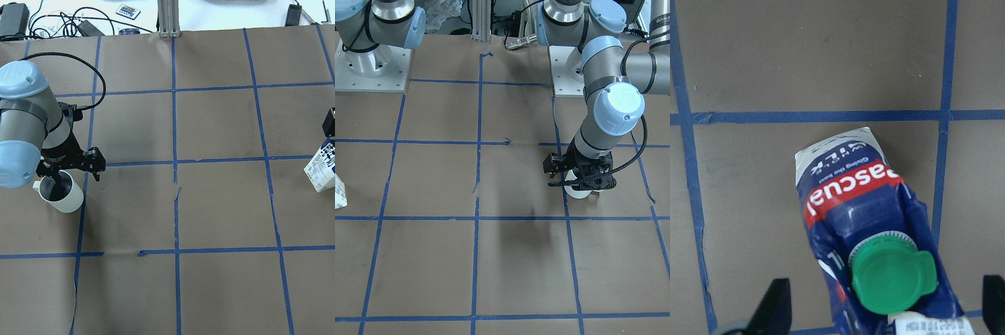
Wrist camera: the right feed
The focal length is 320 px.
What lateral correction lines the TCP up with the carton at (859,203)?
Left 13 mm
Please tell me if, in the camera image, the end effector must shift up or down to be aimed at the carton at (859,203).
Up
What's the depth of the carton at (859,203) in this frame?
141 mm
